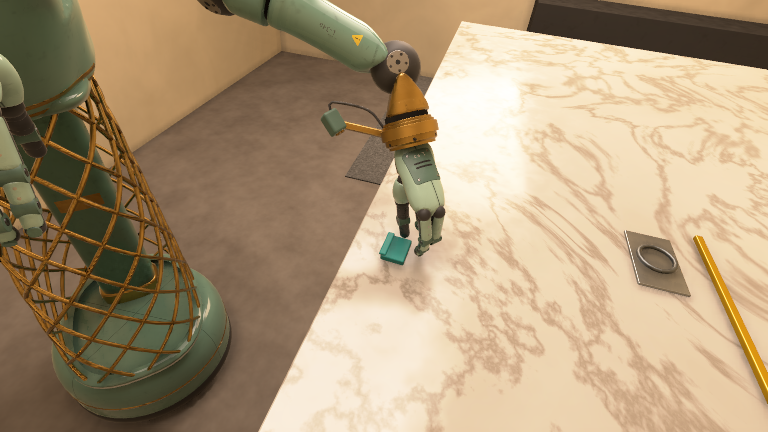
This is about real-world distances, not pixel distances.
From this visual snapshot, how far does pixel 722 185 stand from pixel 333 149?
160.6 centimetres

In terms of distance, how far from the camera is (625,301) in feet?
1.496

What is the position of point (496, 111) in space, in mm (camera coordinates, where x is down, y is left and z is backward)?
(-214, -231, -802)

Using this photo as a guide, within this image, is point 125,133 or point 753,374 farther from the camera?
point 125,133

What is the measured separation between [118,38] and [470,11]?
191.5cm

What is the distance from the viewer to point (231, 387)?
1.076 m

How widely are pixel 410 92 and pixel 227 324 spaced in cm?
96.9

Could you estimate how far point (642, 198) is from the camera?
0.612 metres

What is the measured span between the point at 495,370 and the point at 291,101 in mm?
2254

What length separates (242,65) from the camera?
252.8 centimetres

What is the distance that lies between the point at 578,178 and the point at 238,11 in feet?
1.794

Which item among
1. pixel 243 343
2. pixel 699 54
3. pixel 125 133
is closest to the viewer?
pixel 243 343

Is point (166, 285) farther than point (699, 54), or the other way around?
point (699, 54)

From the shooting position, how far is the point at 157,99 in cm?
192.3

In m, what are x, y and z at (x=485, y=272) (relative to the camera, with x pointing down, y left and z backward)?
(0.068, -0.123, -0.474)

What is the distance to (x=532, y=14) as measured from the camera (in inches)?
89.40

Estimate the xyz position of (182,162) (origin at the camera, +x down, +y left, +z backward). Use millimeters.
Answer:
(-250, 942, -1825)

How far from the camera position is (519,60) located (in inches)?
40.85

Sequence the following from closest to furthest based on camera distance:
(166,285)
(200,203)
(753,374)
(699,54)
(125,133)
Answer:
1. (753,374)
2. (166,285)
3. (200,203)
4. (125,133)
5. (699,54)

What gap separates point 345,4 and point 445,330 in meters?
2.714

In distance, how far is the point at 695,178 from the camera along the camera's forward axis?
2.186 ft

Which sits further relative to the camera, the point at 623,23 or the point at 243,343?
the point at 623,23

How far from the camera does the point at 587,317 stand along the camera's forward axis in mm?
435
